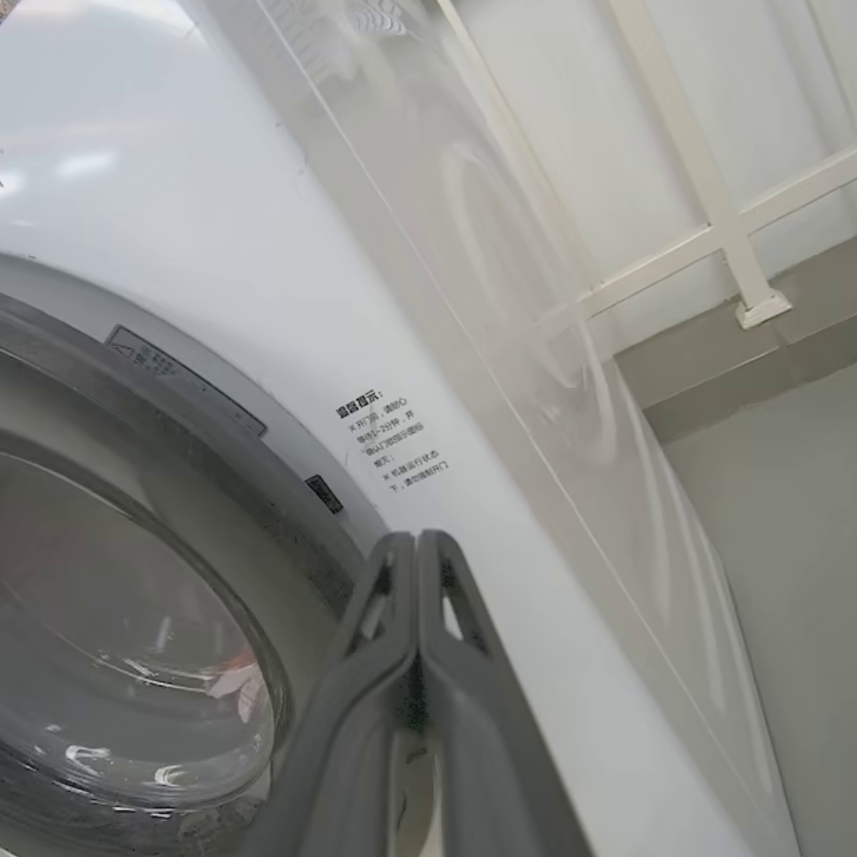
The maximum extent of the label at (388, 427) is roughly 4.5 cm.
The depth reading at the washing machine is 26.6 cm.
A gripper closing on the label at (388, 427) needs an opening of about 3.0 cm.
